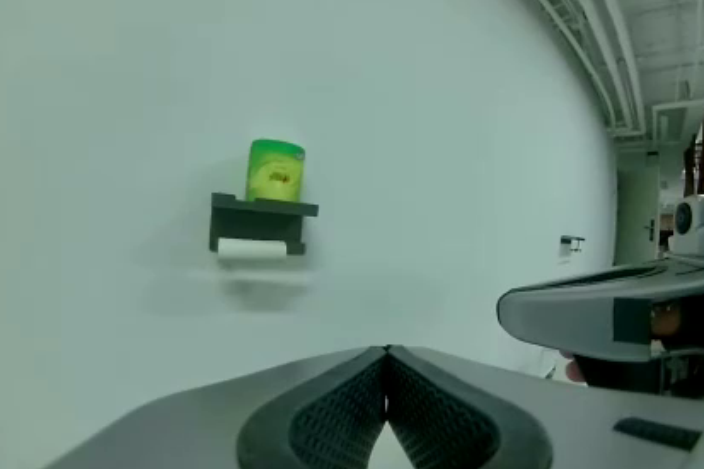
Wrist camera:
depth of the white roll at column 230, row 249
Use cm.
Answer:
Estimated at 33.9 cm.
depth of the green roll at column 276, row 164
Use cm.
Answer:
Estimated at 38.0 cm.
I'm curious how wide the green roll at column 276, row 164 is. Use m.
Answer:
About 0.088 m across.
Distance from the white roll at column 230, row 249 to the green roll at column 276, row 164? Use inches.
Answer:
5.8 in or so.
